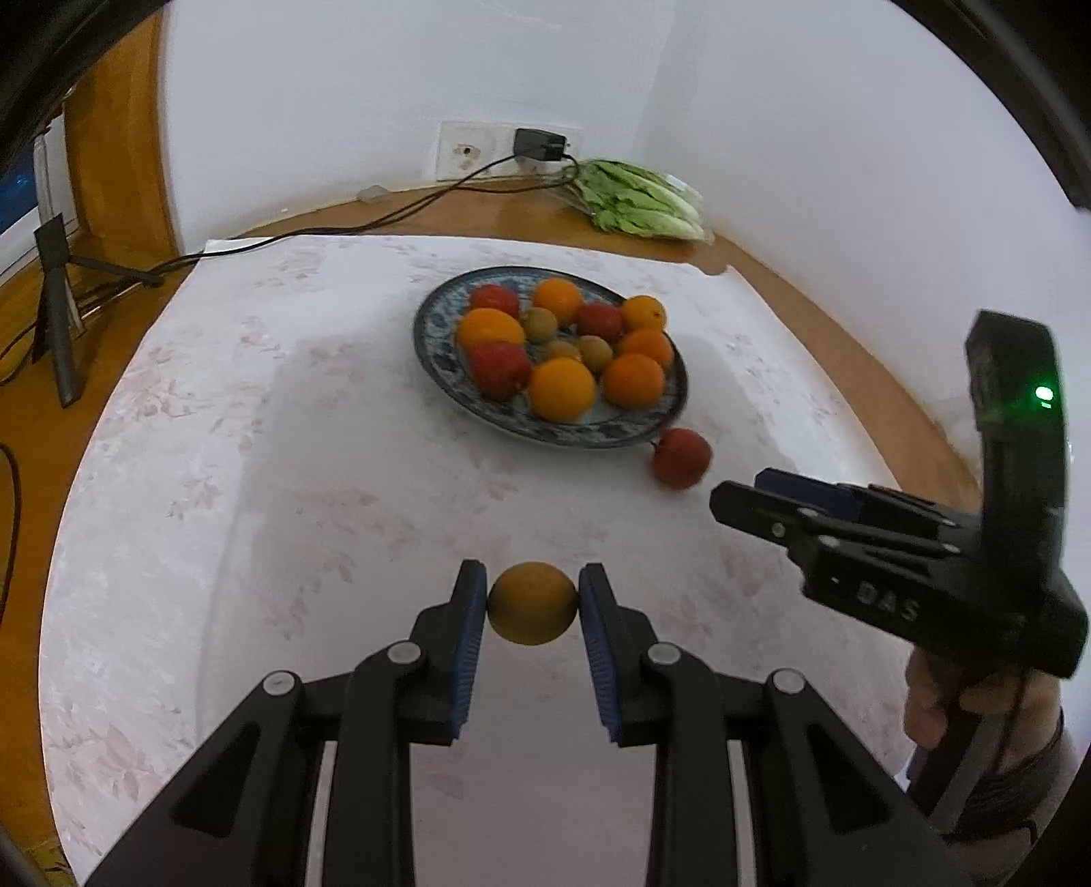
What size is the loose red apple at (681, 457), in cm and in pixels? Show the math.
Real span ≈ 3.4 cm
Edge pixels: (662, 486), (698, 433)
Apparent span = √((698 − 662)² + (486 − 433)²) = 64 px
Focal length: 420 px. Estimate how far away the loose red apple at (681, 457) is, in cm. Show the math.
Distance = focal length × real span / apparent span = 420 × 3.4 / 64 = 22.3 cm
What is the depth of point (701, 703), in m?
0.06
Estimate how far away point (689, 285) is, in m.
0.39
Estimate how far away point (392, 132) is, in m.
0.36
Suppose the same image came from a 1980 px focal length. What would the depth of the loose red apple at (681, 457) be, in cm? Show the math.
Distance = focal length × real span / apparent span = 1980 × 3.4 / 64 = 105.2 cm
